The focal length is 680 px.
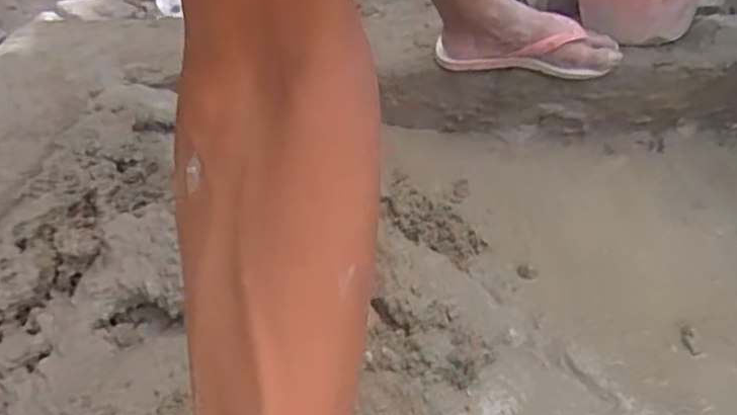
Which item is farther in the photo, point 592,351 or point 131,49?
point 131,49

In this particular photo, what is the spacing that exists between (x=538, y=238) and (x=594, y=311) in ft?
0.40

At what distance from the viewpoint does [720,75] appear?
87.9cm

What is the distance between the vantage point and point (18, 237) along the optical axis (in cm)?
75.5

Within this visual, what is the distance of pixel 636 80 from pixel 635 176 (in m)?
0.13

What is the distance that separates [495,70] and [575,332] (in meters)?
0.41

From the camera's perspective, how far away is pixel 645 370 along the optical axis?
0.64m

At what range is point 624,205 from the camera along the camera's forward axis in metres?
0.87

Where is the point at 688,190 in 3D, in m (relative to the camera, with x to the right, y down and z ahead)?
(0.424, -0.022, 0.857)

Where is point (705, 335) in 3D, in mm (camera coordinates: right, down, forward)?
(349, 133, 663)

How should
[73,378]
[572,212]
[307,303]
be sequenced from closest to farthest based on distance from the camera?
[307,303]
[73,378]
[572,212]

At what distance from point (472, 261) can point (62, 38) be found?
2.468ft

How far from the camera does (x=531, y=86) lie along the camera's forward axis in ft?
3.02

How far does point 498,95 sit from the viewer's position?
94.6 cm

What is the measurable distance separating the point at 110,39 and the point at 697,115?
0.87 meters

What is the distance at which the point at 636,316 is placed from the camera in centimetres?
70.1

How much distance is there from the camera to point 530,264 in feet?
2.48

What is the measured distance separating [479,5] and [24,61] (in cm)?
65.4

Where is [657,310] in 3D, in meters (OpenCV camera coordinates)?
(0.316, 0.112, 0.705)

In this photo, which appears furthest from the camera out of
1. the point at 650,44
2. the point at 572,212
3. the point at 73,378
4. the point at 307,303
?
the point at 650,44

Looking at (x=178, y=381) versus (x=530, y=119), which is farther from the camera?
(x=530, y=119)

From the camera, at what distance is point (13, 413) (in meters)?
0.59

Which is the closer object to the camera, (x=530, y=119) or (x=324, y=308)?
(x=324, y=308)
